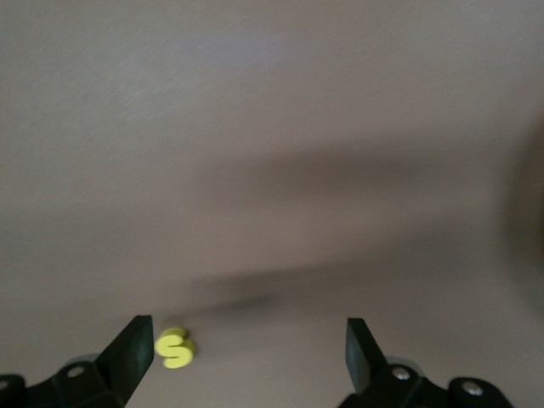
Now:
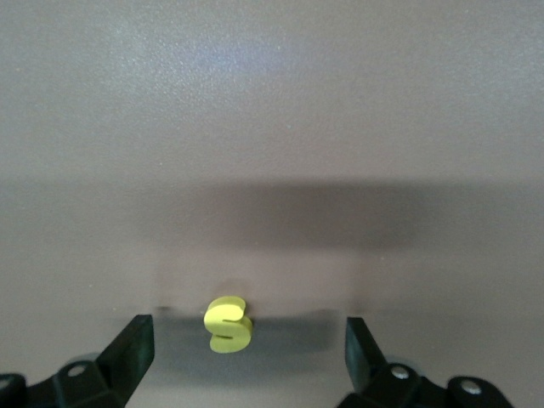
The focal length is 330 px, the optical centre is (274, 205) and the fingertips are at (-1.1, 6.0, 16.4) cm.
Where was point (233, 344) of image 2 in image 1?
[179, 361]
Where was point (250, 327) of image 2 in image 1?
[191, 347]
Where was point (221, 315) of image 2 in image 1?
[167, 343]
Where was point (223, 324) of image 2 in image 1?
[170, 348]
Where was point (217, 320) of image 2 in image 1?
[164, 346]
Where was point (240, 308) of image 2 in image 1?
[180, 336]
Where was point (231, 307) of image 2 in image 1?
[173, 336]
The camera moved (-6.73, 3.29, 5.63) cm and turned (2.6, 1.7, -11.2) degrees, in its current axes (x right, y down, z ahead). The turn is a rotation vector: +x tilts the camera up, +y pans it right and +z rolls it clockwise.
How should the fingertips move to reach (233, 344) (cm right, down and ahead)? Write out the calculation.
Match in image 1: (179, 361)
Lens distortion: small
Without the rotation = (179, 361) rotated by (-2.6, -1.7, 11.2) degrees = (135, 358)
Disparity in x = 135 - 233 = -98 px
Pixels from centre = 135 - 274 = -139 px
Depth = (focal length * move right - pixels from centre * move ahead) / disparity = (330 * (-6.73) - (-139) * 5.63) / (-98) = (-2220.9 - (-782.57)) / (-98) = -1438.33 / (-98) = 14.7 cm
Right of the camera = (x - centre x) * depth / focal length = (233 - 274) * 14.7 / 330 = -1.8 cm
Down from the camera = (y - centre y) * depth / focal length = (344 - 205) * 14.7 / 330 = 6.2 cm
Offset = (right, down, depth) - fingertips = (-1.8, 6.2, 14.7) - (-1.1, 6.0, 16.4) = (-0.7, 0.2, -1.7) cm
If I closed now, would that point be between the fingertips? yes
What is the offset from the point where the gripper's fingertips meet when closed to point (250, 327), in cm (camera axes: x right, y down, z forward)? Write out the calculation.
Match in image 1: (191, 347)
Lens distortion: small
Without the rotation = (191, 347) rotated by (-2.6, -1.7, 11.2) degrees = (150, 346)
Disparity in x = 150 - 250 = -100 px
Pixels from centre = 150 - 274 = -124 px
Depth = (focal length * move right - pixels from centre * move ahead) / disparity = (330 * (-6.73) - (-124) * 5.63) / (-100) = (-2220.9 - (-698.12)) / (-100) = -1522.78 / (-100) = 15.2 cm
Right of the camera = (x - centre x) * depth / focal length = (250 - 274) * 15.2 / 330 = -1.1 cm
Down from the camera = (y - centre y) * depth / focal length = (327 - 205) * 15.2 / 330 = 5.6 cm
Offset = (right, down, depth) - fingertips = (-1.1, 5.6, 15.2) - (-1.1, 6.0, 16.4) = (0.0, -0.4, -1.2) cm
If I closed now, would that point be between the fingertips? yes
